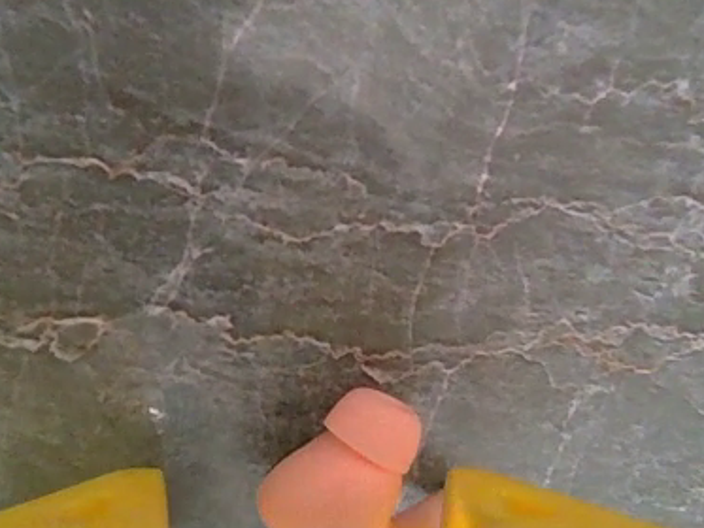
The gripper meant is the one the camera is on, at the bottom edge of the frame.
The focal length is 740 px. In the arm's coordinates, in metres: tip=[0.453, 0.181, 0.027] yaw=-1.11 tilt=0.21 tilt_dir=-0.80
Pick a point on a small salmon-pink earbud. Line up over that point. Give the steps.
Small salmon-pink earbud: at (327, 500)
Spot straight below the gripper: (306, 503)
Gap right in the image ≈ 0.002 m
Gap up in the image ≈ 0.004 m
Image right, in the arm's axes = (cos(yaw), sin(yaw)) = (cos(-1.11), sin(-1.11)) = (0.445, -0.896)
Image up, in the arm's axes = (-sin(yaw), cos(yaw)) = (0.896, 0.445)
Move = gap right × image right + gap up × image up = 0.002 × (0.445, -0.896) + 0.004 × (0.896, 0.445) = (0.004, 0.000) m
Goal = tip + move = (0.453, 0.181) + (0.004, 0.000) = (0.457, 0.181) m
Distance to move = √(0.004² + 0.000²) = 0.004 m
Already lined up (within 0.02 m)? 0.004 < 0.02, so yes
